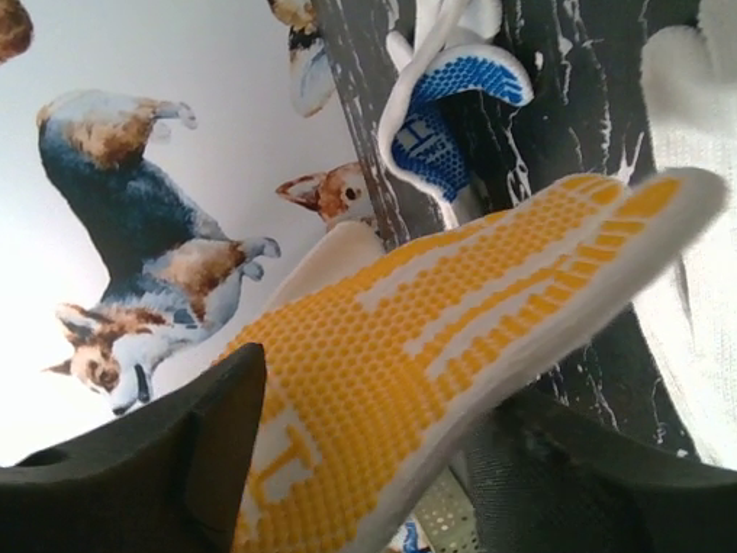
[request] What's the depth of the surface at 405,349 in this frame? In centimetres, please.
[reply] I'd estimate 13.2cm.
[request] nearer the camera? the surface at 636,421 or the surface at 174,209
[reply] That would be the surface at 636,421.
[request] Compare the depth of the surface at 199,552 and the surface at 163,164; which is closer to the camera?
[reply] the surface at 199,552
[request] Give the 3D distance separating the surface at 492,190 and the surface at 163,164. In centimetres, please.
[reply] I'd say 45.1cm.
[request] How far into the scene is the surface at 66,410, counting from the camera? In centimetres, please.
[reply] 73.2cm, roughly.
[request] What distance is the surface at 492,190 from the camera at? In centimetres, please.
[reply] Around 34.7cm.
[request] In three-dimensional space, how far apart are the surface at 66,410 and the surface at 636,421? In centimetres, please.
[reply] Just about 69.6cm.
